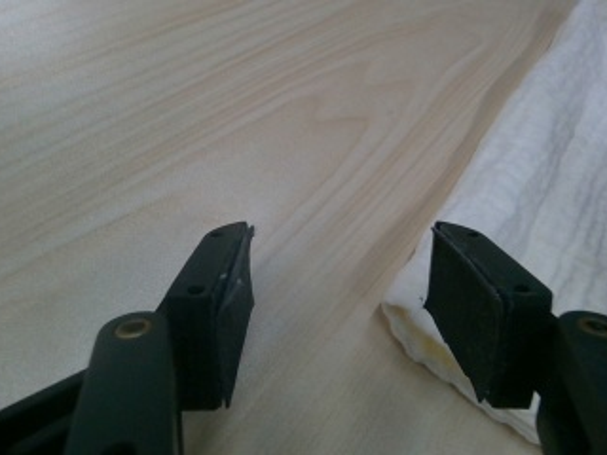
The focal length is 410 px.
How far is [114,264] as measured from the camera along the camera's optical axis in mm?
121

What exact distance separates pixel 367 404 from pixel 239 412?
38mm

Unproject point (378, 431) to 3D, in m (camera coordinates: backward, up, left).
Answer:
(-0.120, -0.060, -0.022)

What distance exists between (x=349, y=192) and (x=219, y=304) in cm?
9.5

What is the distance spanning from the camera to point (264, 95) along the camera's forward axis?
16.9cm

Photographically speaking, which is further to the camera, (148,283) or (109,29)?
(109,29)

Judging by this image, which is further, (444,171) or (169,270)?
(444,171)

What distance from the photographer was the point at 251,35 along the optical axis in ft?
0.602

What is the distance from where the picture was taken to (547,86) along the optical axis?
205 millimetres

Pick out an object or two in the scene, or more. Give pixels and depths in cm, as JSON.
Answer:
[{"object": "cloth", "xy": [583, 190], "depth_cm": 19.6}]

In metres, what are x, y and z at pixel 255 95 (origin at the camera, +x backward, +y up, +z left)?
(-0.167, 0.053, 0.020)

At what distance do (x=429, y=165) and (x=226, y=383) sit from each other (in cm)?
13.4

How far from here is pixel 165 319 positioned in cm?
6.8

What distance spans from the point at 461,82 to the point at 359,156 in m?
0.087

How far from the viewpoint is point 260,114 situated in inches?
6.43

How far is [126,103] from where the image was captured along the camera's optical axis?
0.484 ft

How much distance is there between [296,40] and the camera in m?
0.191
